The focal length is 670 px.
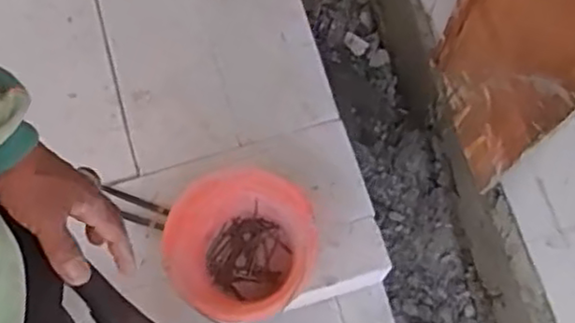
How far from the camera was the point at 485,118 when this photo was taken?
4.179ft

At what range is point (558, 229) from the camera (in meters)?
1.16

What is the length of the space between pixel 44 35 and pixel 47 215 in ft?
2.87

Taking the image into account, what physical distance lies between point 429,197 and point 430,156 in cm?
10.7

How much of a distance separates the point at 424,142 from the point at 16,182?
4.476 ft

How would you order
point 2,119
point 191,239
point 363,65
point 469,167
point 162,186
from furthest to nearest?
point 363,65 → point 469,167 → point 162,186 → point 191,239 → point 2,119

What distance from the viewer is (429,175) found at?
174.5 cm

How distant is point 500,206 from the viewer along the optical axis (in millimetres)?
1357

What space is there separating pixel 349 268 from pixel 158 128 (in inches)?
17.61

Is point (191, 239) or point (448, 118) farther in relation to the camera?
point (448, 118)

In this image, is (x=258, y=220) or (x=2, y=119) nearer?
(x=2, y=119)

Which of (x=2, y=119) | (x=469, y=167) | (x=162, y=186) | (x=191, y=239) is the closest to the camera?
(x=2, y=119)

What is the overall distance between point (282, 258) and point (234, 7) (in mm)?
526

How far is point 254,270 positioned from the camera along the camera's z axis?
3.895ft

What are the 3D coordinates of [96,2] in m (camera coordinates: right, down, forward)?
(-0.380, -0.318, 1.343)

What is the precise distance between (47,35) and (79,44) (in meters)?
0.06

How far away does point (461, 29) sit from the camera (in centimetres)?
129.2

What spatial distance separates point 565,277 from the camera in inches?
46.48

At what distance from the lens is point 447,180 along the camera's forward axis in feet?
5.57

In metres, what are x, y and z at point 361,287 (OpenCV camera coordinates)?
(0.148, 0.254, 1.343)

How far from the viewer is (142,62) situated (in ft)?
4.36

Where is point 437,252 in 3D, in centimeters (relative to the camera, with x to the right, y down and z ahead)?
(38.6, 23.5, 173.0)

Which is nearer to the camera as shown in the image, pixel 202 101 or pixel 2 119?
pixel 2 119
